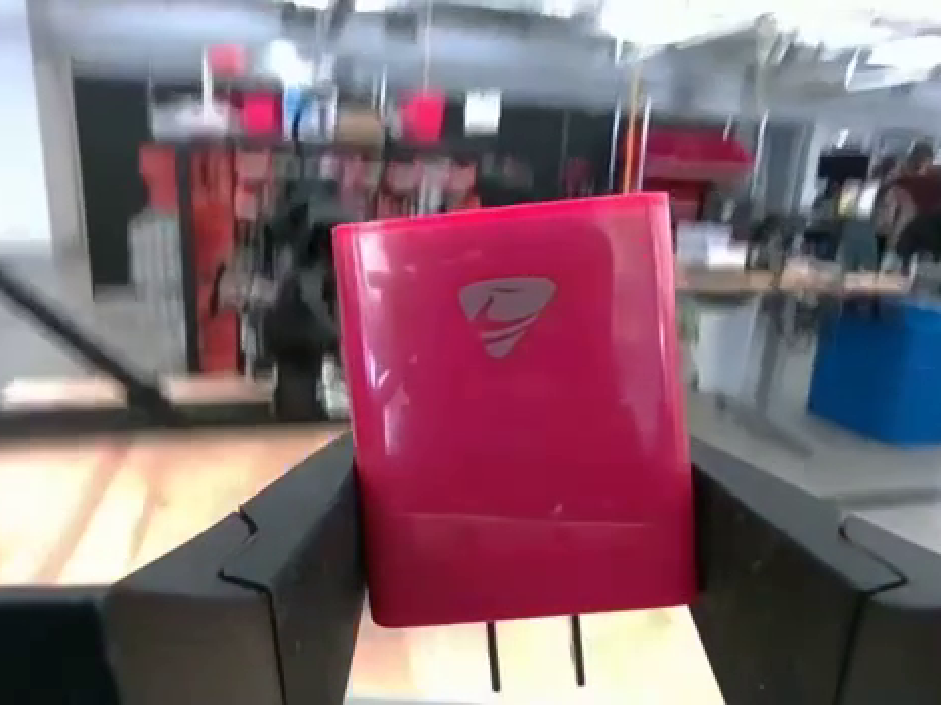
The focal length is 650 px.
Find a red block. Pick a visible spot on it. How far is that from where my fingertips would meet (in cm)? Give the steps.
Where the fingertips would meet: at (515, 456), depth ~ 10.9 cm
Red block: at (514, 407), depth ~ 8.4 cm
Ahead = object depth - fingertip depth = 8.4 - 10.9 = -2.5 cm
Right of the fingertips ~ -0.3 cm
Down from the fingertips ~ -1.1 cm
Distance = sqrt(ahead**2 + right**2 + down**2) = sqrt((-2.5)**2 + (-0.3)**2 + (-1.1)**2) = 2.7 cm
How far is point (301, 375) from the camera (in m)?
0.73
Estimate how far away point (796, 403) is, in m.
3.30
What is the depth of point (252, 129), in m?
2.22
